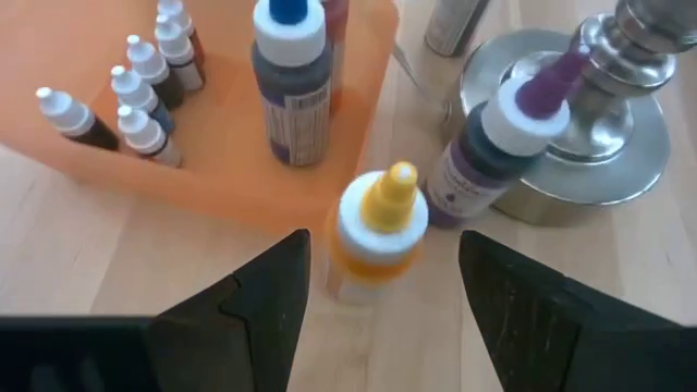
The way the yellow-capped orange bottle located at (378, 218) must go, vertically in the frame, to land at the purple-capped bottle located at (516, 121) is up.
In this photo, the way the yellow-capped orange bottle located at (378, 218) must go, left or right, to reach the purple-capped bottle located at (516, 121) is right.
